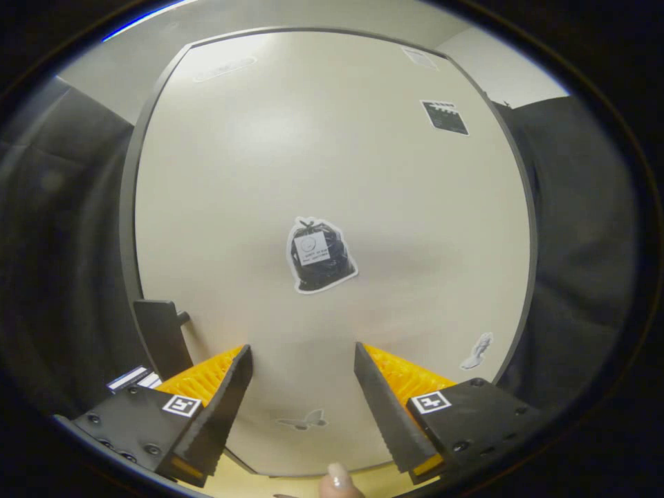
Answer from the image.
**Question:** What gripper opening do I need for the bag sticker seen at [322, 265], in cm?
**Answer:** about 4 centimetres

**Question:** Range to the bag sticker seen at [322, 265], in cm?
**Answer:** about 15 centimetres

